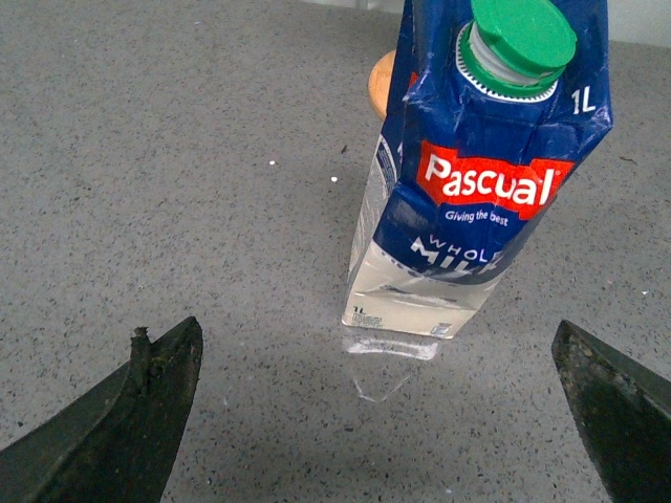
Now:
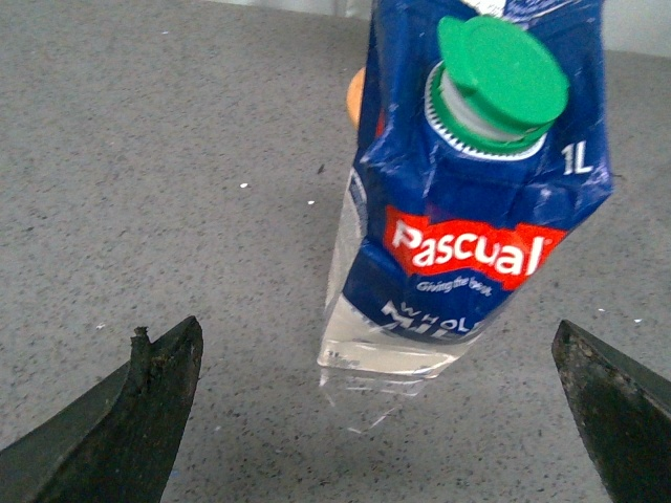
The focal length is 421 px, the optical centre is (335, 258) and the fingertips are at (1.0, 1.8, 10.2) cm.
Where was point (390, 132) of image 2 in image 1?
[427, 75]
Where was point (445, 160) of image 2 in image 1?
[472, 102]
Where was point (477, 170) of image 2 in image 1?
[498, 111]
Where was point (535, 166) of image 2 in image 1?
[548, 109]
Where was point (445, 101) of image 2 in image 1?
[472, 52]
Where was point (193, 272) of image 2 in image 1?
[226, 240]
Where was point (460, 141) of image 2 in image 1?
[485, 86]
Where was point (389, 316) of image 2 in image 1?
[417, 253]
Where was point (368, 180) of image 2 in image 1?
[406, 119]
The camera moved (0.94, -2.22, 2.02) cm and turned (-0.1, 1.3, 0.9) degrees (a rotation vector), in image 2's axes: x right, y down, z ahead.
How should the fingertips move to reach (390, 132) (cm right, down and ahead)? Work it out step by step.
In image 1: (427, 75)
Lens distortion: small
Corrected for the turn = (427, 75) rotated by (0.1, -1.3, -0.9) degrees = (414, 74)
Shift in y = 74 − 132 = -58 px
Pixels from centre = 74 − 258 = -184 px
Depth = (focal length × move down − pixels from centre × move ahead) ÷ shift = (421 × (-2.22) − (-184) × 2.02) ÷ (-58) = (-934.62 − (-371.68)) ÷ (-58) = -562.94 ÷ (-58) = 9.7 cm
Right of the camera = (x − centre x) × depth ÷ focal length = (390 − 335) × 9.7 ÷ 421 = 1.3 cm
Down from the camera = (y − centre y) × depth ÷ focal length = (132 − 258) × 9.7 ÷ 421 = -2.9 cm
Offset = (right, down, depth) − fingertips = (1.3, -2.9, 9.7) − (1.0, 1.8, 10.2) = (0.3, -4.7, -0.5) cm
Between the fingers? no
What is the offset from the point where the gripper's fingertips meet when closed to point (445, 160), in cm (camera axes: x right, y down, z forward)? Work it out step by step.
In image 1: (472, 102)
Lens distortion: small
Corrected for the turn = (472, 102) rotated by (0.1, -1.3, -0.9) degrees = (459, 100)
Shift in y = 100 − 160 = -60 px
Pixels from centre = 100 − 258 = -158 px
Depth = (focal length × move down − pixels from centre × move ahead) ÷ shift = (421 × (-2.22) − (-158) × 2.02) ÷ (-60) = (-934.62 − (-319.16)) ÷ (-60) = -615.46 ÷ (-60) = 10.3 cm
Right of the camera = (x − centre x) × depth ÷ focal length = (445 − 335) × 10.3 ÷ 421 = 2.7 cm
Down from the camera = (y − centre y) × depth ÷ focal length = (160 − 258) × 10.3 ÷ 421 = -2.4 cm
Offset = (right, down, depth) − fingertips = (2.7, -2.4, 10.3) − (1.0, 1.8, 10.2) = (1.7, -4.2, 0.1) cm
Between the fingers? no
